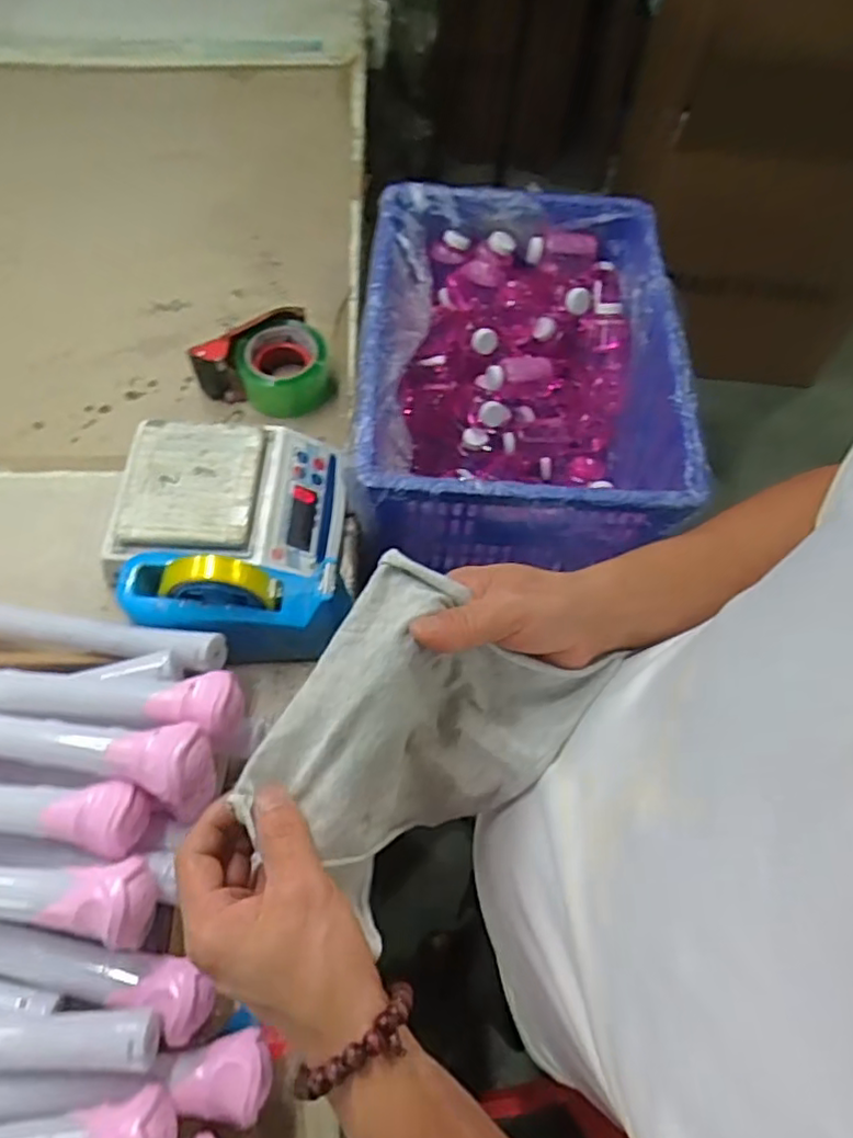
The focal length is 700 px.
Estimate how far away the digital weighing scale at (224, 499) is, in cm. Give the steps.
Edges: (117, 492), (346, 503)
Actual size ~ 24.0 cm
Size in pixels = sqrt((346 - 117)**2 + (503 - 492)**2) = 229 px
Depth = focal length * actual size / size in pixels = 700 * 24.0 / 229 = 73.4 cm
